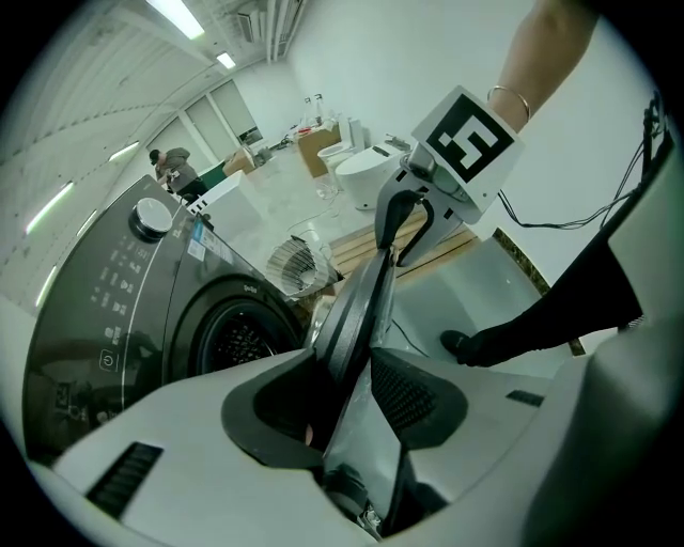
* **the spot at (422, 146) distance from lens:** 0.1 m
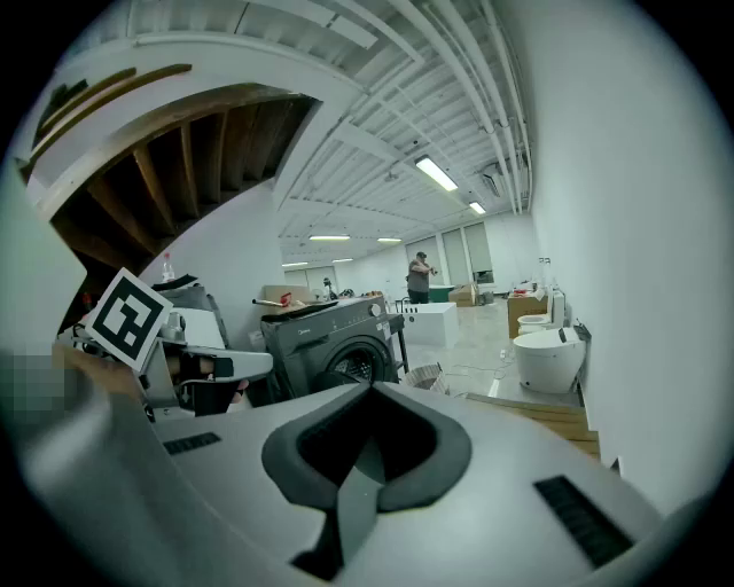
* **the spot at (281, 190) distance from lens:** 2.4 m
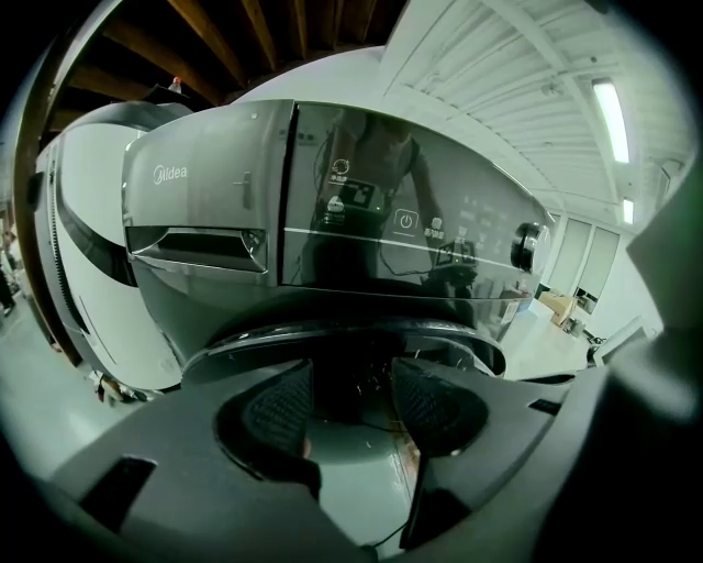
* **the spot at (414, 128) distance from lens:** 0.1 m
